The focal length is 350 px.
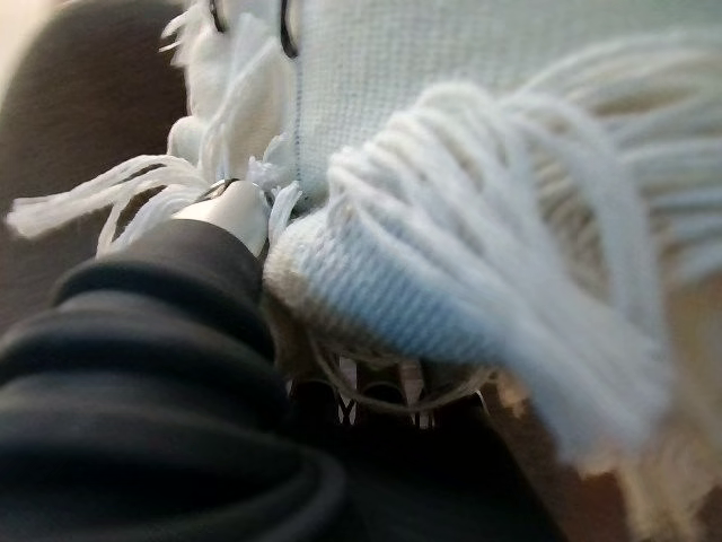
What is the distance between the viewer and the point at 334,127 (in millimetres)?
103

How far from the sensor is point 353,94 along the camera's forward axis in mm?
99

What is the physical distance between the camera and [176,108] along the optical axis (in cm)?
55.2

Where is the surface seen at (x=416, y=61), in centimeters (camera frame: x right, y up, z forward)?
(2.0, 4.8, 9.0)

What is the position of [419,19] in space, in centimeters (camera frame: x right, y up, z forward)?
(2.0, 5.6, 8.8)

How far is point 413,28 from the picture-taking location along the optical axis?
0.291ft

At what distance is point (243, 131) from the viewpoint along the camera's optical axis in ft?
0.39

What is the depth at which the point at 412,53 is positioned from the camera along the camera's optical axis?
0.296 feet

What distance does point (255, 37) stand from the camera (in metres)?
0.12

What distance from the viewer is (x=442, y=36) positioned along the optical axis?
0.282 feet

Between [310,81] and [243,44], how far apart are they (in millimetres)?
31

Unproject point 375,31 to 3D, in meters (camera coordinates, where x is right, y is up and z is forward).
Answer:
(0.010, 0.057, 0.094)

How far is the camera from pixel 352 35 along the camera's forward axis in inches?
3.81
